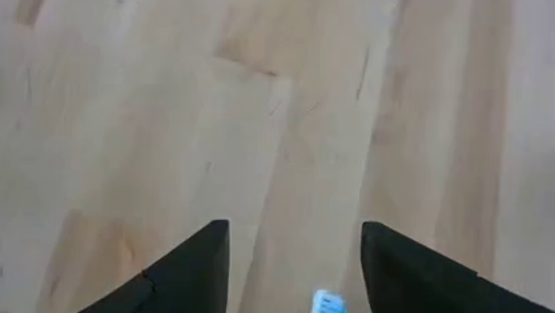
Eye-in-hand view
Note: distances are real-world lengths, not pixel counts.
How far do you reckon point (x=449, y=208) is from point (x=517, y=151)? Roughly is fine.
55 millimetres
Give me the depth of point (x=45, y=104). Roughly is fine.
198 millimetres
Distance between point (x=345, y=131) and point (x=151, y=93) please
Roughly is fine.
100 millimetres
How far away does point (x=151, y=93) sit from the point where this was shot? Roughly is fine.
209 millimetres
